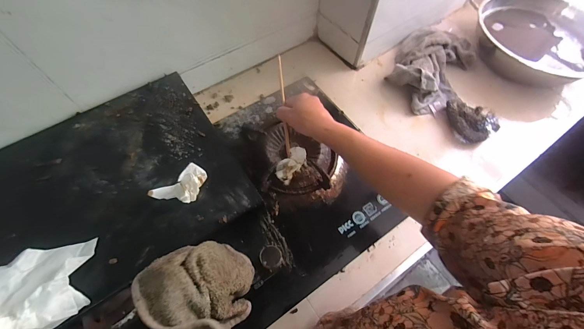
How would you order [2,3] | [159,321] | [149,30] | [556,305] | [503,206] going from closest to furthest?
[556,305] → [159,321] → [503,206] → [2,3] → [149,30]

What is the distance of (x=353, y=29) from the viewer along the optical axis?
662mm

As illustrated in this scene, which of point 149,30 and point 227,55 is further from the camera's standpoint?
point 227,55

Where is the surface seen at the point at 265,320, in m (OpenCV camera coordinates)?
(-0.043, 0.257, 0.451)

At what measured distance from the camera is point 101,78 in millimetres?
514

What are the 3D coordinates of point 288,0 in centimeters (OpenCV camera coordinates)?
(-0.8, -39.8, 66.7)

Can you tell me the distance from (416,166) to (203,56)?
503 millimetres

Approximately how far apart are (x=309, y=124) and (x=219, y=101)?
0.331 metres

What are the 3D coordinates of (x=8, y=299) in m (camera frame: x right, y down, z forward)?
(-0.365, 0.173, 0.352)

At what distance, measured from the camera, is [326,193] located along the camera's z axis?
21.35 inches

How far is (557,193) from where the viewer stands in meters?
1.304

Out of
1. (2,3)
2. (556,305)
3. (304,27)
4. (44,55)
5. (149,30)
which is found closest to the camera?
(556,305)

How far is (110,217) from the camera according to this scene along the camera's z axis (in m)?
0.426

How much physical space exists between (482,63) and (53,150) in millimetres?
1008

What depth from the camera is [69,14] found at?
0.423m

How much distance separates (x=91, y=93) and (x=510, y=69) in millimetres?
938

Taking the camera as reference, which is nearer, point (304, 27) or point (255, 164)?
point (255, 164)

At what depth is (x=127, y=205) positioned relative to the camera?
0.437m

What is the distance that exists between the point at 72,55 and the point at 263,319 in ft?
1.789

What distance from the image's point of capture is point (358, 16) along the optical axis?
62.9 cm

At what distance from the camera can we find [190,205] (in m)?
0.438

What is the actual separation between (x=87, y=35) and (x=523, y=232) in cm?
64.8

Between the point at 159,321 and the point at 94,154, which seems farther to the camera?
the point at 94,154
